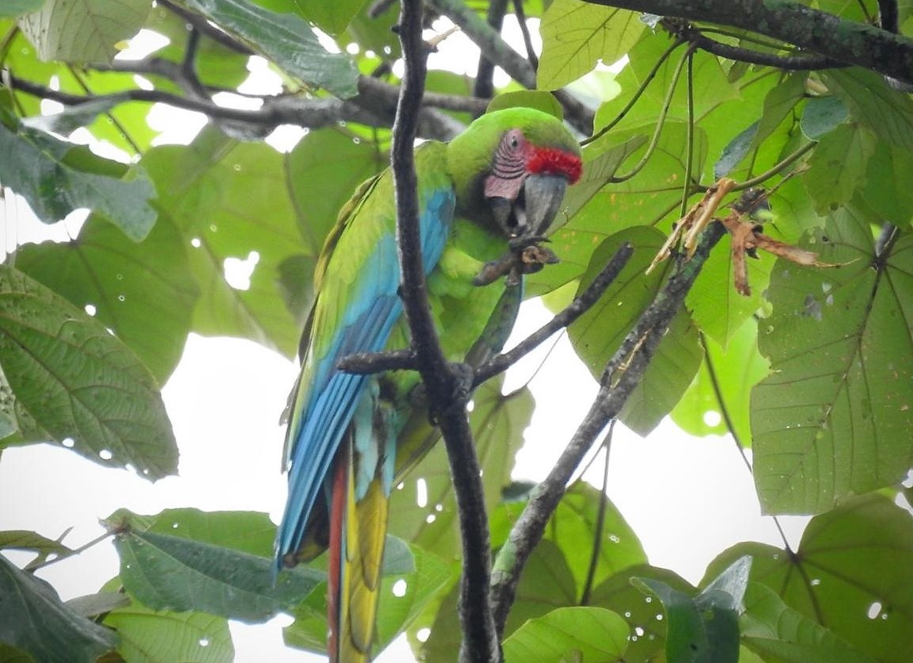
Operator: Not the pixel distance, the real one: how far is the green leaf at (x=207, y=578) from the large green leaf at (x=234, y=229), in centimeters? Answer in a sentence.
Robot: Going straight from the green leaf at (x=207, y=578) to the large green leaf at (x=234, y=229) covers 57.2 centimeters.
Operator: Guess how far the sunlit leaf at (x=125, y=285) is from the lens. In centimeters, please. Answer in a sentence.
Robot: The distance from the camera to the sunlit leaf at (x=125, y=285) is 158.2 centimeters.
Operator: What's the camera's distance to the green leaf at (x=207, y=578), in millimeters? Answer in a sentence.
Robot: The estimated depth of the green leaf at (x=207, y=578) from the camera is 1303 millimeters.
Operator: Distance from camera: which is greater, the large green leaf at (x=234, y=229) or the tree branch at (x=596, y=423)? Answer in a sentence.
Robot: Seen from the camera, of the large green leaf at (x=234, y=229) and the tree branch at (x=596, y=423) the further one is the large green leaf.
